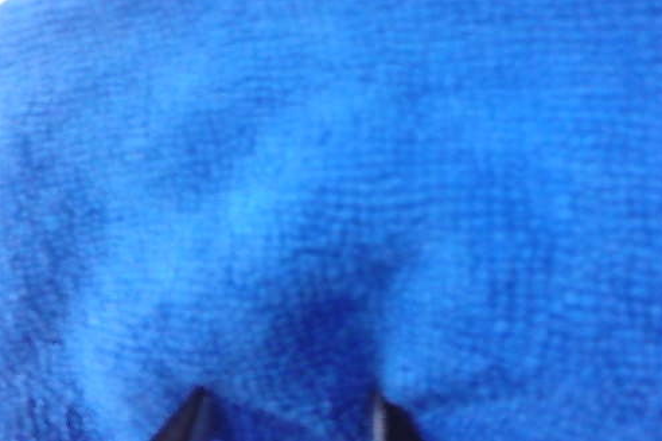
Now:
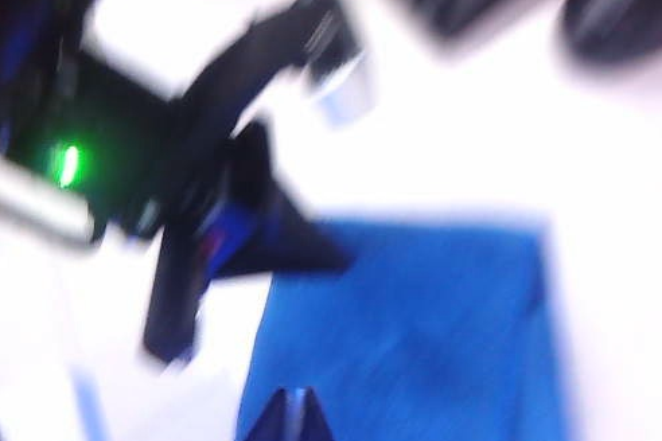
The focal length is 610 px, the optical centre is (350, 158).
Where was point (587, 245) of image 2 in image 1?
out of view
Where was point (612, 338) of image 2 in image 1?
out of view
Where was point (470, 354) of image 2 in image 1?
out of view
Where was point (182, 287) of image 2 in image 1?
moved
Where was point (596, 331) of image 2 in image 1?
out of view
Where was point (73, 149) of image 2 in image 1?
out of view
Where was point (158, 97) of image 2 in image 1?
out of view
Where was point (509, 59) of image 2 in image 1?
out of view
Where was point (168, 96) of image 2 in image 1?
out of view
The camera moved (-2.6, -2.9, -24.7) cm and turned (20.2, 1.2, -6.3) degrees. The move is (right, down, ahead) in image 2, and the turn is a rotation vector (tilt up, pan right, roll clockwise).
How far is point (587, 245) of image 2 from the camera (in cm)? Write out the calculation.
Match in image 1: out of view, so can't triangulate
Depth ≈ 30.9 cm
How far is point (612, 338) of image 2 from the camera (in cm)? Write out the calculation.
Match in image 1: out of view, so can't triangulate
Depth ≈ 29.3 cm
